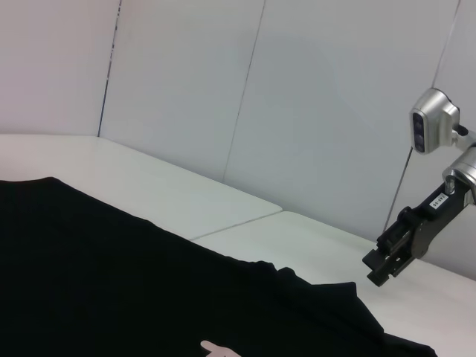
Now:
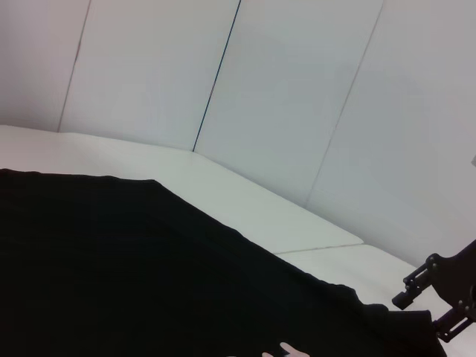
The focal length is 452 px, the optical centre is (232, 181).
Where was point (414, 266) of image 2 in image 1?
[332, 226]
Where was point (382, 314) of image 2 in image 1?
[302, 288]
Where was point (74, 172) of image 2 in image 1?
out of view
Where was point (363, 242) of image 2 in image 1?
[282, 210]
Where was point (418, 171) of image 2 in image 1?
[325, 133]
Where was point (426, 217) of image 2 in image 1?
[338, 177]
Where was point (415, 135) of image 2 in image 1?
[319, 98]
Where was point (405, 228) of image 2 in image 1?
[320, 190]
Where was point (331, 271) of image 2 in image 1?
[251, 248]
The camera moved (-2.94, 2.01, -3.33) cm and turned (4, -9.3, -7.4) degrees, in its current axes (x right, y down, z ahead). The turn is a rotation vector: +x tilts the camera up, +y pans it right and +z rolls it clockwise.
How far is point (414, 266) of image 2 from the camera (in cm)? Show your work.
Same point in image 1: (332, 226)
Lens distortion: small
With the camera's turn undone = (332, 226) rotated by (-4, 9.3, 7.4) degrees = (405, 280)
Disparity in y = 280 - 266 = 14 px
Pixels from centre = 280 - 181 = 99 px
Depth = (focal length * move down - pixels from centre * move ahead) / disparity = (452 * 2.01 - 99 * (-3.33)) / 14 = (908.52 - (-329.67)) / 14 = 1238.19 / 14 = 88.4 cm
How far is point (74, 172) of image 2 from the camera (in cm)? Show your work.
Same point in image 1: out of view, so can't triangulate
Depth ≈ 73.3 cm
